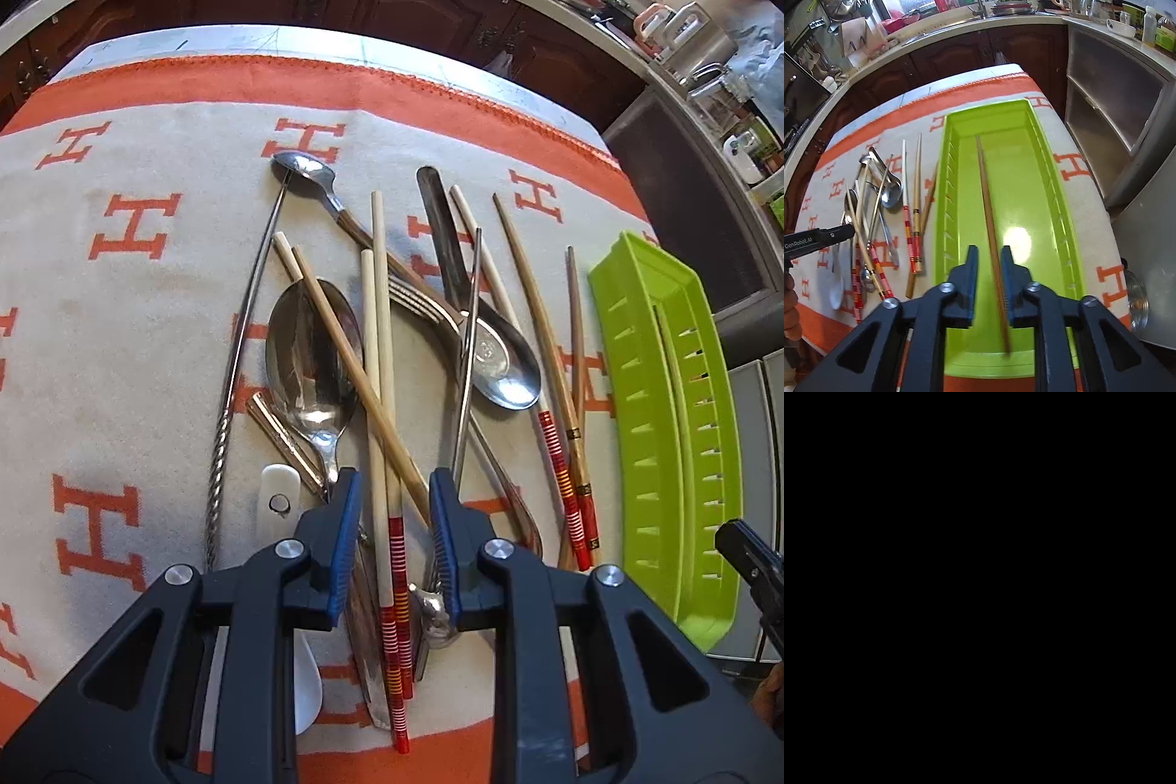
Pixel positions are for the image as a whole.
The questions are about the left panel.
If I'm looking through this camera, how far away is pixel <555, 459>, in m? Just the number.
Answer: 0.163
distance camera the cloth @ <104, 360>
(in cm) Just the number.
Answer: 11.9
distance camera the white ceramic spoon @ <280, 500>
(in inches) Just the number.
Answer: 4.2
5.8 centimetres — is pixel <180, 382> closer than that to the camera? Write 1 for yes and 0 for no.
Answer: 0
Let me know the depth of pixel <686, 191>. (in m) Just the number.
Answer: 0.471
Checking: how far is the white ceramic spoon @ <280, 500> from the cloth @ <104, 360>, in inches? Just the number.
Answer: 3.8
